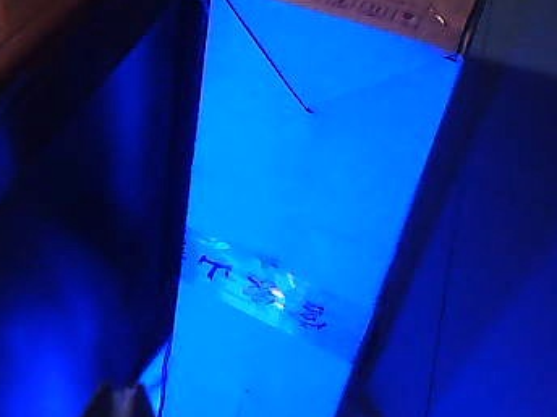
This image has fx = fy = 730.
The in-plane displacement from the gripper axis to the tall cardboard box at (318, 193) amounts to 6.8 cm to the right and 14.5 cm down.
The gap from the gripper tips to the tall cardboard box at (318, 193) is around 28.1 cm.
